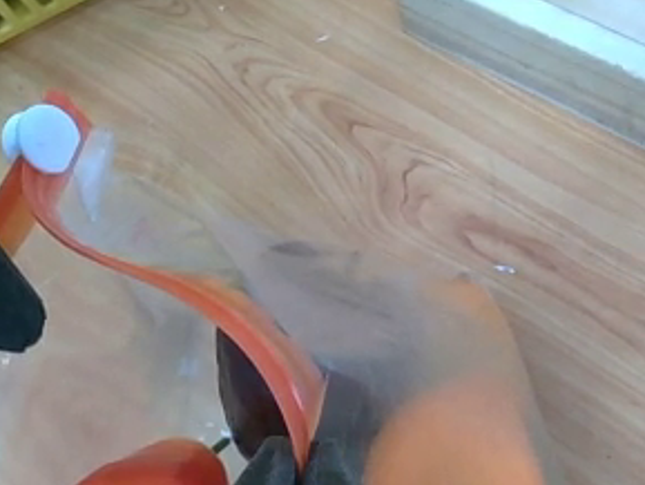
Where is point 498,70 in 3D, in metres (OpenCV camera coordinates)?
(0.089, -0.085, 0.447)

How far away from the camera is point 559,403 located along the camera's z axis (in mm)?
381

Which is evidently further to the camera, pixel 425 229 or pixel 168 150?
pixel 168 150

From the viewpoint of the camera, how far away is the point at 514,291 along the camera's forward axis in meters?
0.406

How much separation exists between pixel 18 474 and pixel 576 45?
12.95 inches

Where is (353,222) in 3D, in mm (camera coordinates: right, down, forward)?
(16, -9, 437)

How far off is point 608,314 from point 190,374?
199mm

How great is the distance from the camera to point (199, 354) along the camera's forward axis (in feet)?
1.391

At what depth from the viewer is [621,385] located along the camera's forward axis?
37.9cm

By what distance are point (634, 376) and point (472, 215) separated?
0.108 m

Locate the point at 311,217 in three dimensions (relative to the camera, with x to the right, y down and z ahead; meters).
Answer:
(-0.005, -0.011, 0.442)

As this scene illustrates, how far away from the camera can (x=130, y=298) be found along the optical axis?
444 mm

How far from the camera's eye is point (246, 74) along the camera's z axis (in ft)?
1.592

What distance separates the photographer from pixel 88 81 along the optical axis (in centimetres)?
50.5

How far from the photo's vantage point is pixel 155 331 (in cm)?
43.3

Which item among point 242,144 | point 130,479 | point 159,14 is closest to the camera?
point 130,479

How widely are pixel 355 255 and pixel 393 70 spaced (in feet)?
0.348

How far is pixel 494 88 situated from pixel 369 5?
8.7 centimetres

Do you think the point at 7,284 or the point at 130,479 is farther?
the point at 130,479

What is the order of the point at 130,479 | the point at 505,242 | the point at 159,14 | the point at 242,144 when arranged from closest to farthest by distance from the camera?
the point at 130,479 < the point at 505,242 < the point at 242,144 < the point at 159,14

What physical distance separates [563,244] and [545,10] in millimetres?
106

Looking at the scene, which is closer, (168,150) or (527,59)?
(527,59)

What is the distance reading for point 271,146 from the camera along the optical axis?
46.4 centimetres
